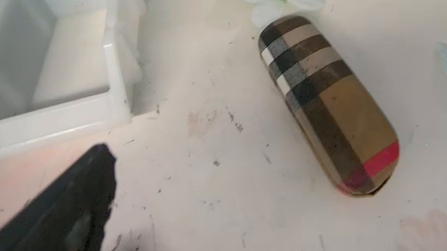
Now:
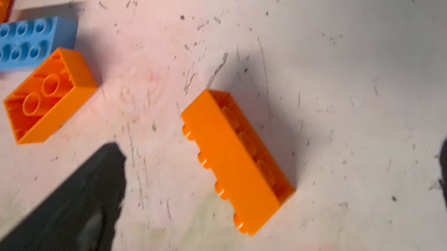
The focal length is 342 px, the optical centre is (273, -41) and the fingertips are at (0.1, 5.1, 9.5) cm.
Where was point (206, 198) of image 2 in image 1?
out of view
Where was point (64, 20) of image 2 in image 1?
out of view
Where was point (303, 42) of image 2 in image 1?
[188, 212]
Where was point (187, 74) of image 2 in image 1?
out of view
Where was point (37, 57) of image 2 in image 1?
out of view
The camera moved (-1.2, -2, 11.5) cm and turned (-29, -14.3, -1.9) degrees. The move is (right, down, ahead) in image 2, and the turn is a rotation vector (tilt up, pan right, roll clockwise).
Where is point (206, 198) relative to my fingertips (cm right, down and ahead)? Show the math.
In image 1: out of view, so can't triangulate
Depth ≈ 19.7 cm
Right of the camera ≈ -3.9 cm
Down from the camera ≈ 12.9 cm
From the fingertips = (right, down, depth) − fingertips = (-3.9, 12.9, 19.7) − (0.1, 5.1, 9.5) = (-4.0, 7.8, 10.2) cm
Is that point where the fingertips would close? no
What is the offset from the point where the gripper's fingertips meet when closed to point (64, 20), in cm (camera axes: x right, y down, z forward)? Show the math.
In image 1: out of view, so can't triangulate
Depth ≈ 25.5 cm
Right of the camera ≈ -15.7 cm
Down from the camera ≈ 4.3 cm
From the fingertips = (right, down, depth) − fingertips = (-15.7, 4.3, 25.5) − (0.1, 5.1, 9.5) = (-15.8, -0.8, 16.0) cm
Is that point where the fingertips would close? no
